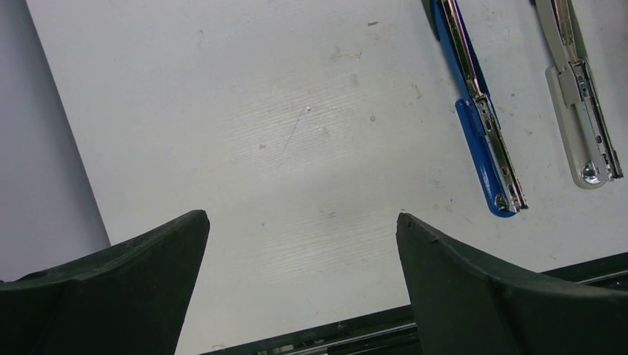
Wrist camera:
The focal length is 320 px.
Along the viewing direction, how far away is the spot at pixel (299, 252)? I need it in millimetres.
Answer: 406 millimetres
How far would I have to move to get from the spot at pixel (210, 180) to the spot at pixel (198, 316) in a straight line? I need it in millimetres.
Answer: 182 millimetres
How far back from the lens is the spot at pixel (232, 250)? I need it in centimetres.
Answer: 40.9 centimetres
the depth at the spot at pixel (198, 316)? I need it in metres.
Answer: 0.421 metres
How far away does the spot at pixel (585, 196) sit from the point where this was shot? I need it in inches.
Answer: 15.1 inches
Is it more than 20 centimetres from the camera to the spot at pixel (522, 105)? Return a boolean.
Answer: true
